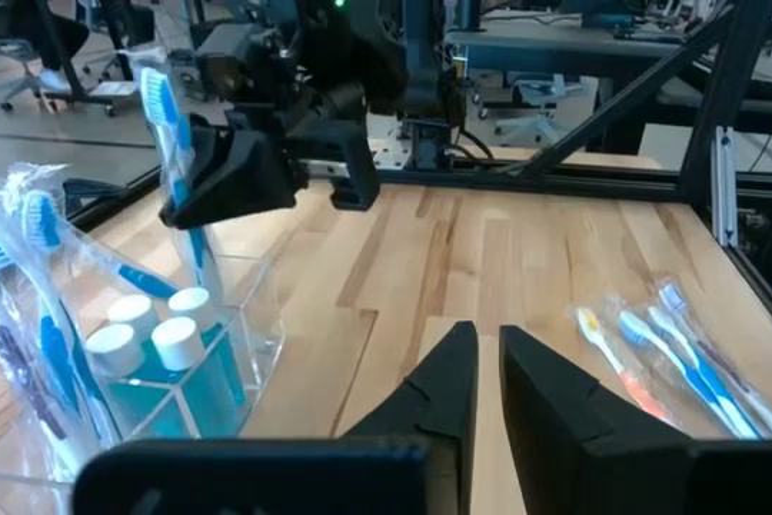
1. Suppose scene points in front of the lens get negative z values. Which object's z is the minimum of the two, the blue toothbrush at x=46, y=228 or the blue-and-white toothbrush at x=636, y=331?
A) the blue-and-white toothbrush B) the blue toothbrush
A)
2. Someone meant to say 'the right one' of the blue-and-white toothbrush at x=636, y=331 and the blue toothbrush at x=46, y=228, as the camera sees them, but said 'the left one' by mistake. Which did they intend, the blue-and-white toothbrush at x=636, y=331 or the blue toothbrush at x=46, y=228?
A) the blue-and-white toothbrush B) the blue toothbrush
A)
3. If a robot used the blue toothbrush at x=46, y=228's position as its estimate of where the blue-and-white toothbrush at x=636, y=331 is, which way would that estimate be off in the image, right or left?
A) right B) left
B)
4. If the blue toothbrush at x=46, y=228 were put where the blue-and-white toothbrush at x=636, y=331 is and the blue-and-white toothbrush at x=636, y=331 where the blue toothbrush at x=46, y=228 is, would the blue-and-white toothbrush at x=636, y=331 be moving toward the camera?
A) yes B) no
A)
